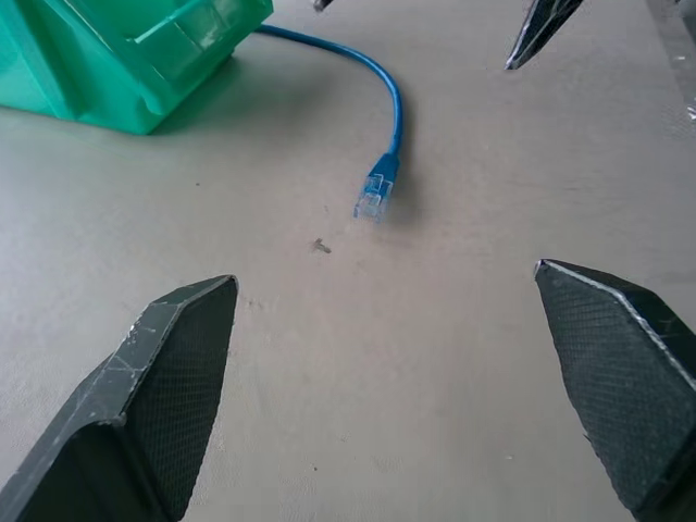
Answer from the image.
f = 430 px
Distance of the grey tabletop seen at (457,371) from the lens? No need to be exact. Answer: The depth at the grey tabletop seen at (457,371) is 14 cm.
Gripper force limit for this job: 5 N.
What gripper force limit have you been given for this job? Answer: My gripper force limit for this job is 5 N.
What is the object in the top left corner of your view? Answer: A green plastic bin
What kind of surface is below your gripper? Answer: A plain, flat greyish surface
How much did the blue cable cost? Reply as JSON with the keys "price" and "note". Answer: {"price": null, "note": "I can't tell the price from the photo."}
